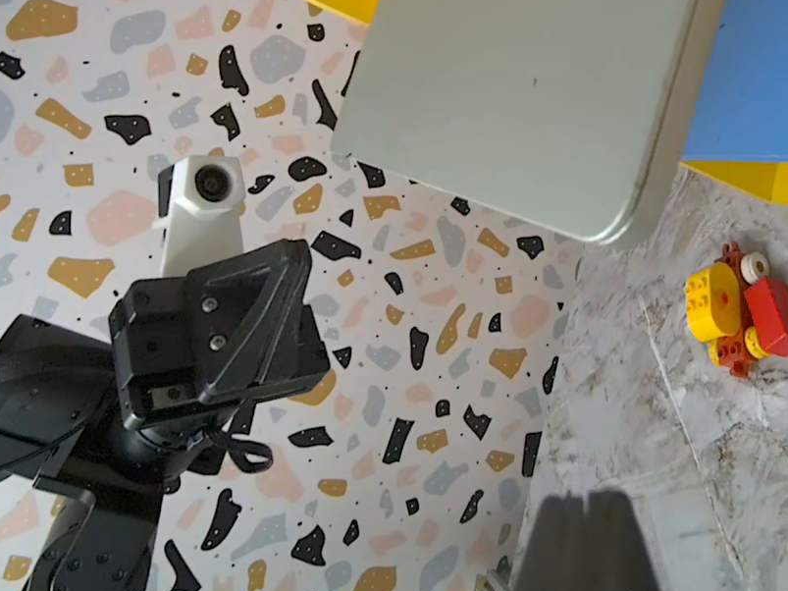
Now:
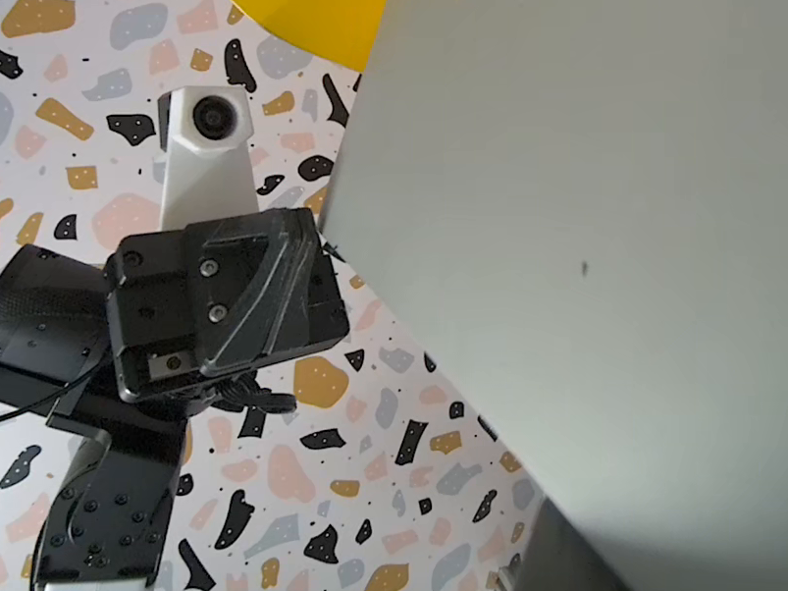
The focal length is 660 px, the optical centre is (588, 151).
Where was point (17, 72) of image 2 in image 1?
[19, 73]
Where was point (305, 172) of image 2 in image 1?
[295, 172]
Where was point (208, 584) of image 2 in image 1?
[194, 587]
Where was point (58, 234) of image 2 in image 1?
[53, 229]
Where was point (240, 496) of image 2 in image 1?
[228, 495]
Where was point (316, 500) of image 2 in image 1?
[304, 499]
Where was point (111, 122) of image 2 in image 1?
[108, 122]
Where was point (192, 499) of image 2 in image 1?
[180, 498]
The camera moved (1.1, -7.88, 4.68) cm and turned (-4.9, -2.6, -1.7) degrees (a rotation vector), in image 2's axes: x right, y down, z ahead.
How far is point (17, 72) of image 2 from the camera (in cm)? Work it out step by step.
Same point in image 1: (19, 73)
Lens distortion: small
Corrected for the turn = (19, 73) rotated by (4.9, 2.6, 1.7) degrees = (65, 3)
Disparity in y = 3 - 72 = -69 px
Pixels from centre = 3 - 151 = -148 px
Depth = (focal length × move down - pixels from centre × move ahead) / disparity = (660 × (-7.88) - (-148) × 4.68) / (-69) = (-5200.8 - (-692.64)) / (-69) = -4508.16 / (-69) = 65.3 cm
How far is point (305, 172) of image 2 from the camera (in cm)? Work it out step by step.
Same point in image 1: (295, 172)
Lens distortion: small
Corrected for the turn = (295, 172) rotated by (4.9, 2.6, 1.7) degrees = (330, 108)
Disparity in y = 108 - 172 = -64 px
Pixels from centre = 108 - 151 = -43 px
Depth = (focal length × move down - pixels from centre × move ahead) / disparity = (660 × (-7.88) - (-43) × 4.68) / (-64) = (-5200.8 - (-201.24)) / (-64) = -4999.56 / (-64) = 78.1 cm
